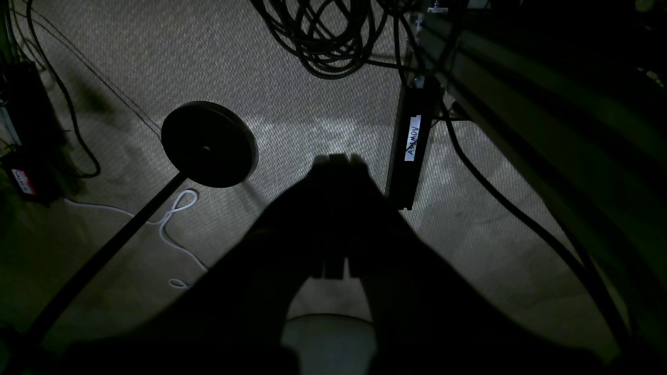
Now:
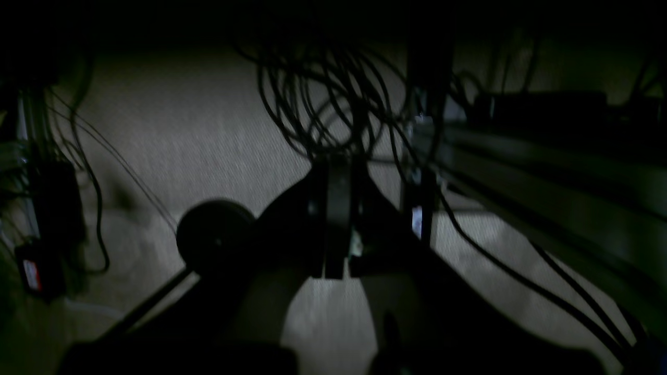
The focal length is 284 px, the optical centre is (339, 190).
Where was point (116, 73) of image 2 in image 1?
out of view
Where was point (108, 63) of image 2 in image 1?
out of view
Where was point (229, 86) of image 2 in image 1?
out of view
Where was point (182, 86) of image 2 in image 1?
out of view
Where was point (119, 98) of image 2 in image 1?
out of view
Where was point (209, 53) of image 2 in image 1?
out of view
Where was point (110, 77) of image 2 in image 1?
out of view
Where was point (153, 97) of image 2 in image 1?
out of view
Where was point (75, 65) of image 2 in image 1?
out of view
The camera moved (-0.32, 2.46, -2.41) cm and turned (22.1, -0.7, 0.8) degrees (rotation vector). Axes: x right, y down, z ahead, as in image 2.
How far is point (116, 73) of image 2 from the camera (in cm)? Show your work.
In image 1: out of view, so can't triangulate
Estimated depth ≈ 40.7 cm
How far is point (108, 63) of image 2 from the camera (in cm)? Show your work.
In image 1: out of view, so can't triangulate
Estimated depth ≈ 40.5 cm
